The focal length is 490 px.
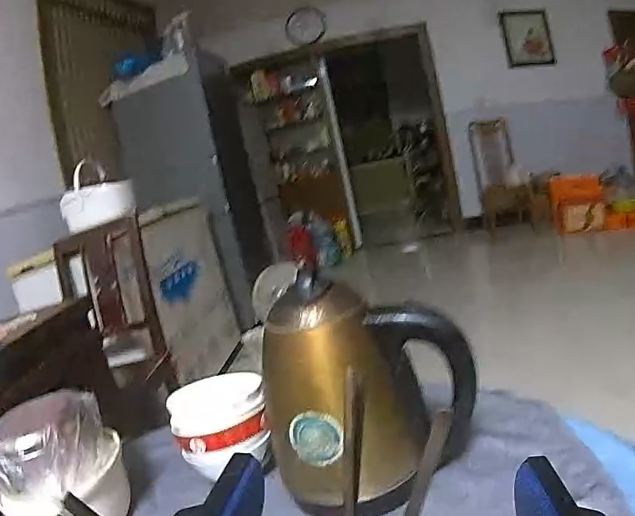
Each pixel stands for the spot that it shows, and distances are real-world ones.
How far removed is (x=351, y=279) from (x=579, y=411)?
2.41 metres

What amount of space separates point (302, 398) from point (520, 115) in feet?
14.78

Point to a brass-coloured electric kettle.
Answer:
(344, 400)

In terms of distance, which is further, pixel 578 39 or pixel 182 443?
pixel 578 39

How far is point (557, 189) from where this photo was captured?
375.4cm

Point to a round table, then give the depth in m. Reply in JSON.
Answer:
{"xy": [631, 487], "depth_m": 0.341}

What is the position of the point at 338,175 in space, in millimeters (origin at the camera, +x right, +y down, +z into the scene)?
(188, -780, 4590)

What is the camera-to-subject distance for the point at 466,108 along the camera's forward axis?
169.46 inches

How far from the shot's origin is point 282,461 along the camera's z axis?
0.45 m

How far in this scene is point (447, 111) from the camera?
14.254 feet

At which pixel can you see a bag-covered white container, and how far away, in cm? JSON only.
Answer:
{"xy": [58, 471], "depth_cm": 43.1}

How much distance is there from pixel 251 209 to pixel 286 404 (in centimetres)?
295.0

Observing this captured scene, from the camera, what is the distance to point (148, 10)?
3608mm

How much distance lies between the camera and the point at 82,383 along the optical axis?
0.87 meters

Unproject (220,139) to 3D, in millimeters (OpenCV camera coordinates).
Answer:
(-608, -740, 2951)

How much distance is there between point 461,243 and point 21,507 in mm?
3970

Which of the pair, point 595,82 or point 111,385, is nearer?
point 111,385

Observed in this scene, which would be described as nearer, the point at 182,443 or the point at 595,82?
the point at 182,443

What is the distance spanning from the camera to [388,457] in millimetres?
415

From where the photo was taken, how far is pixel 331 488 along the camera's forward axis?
413mm
